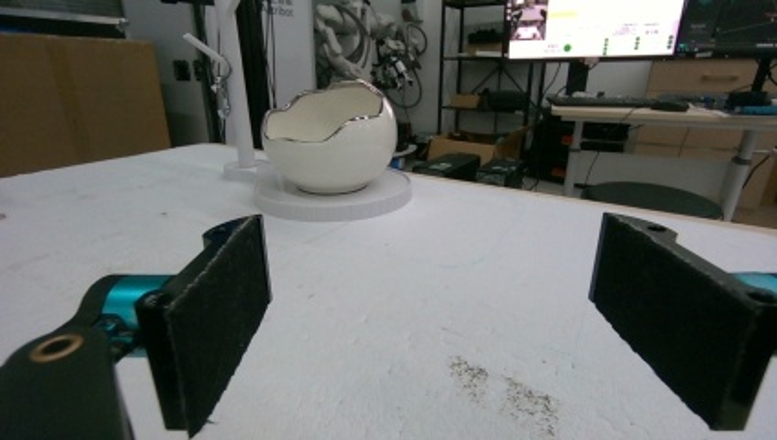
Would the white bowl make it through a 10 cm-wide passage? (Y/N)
N
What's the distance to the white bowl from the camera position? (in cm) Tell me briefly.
I'd estimate 34.4 cm.
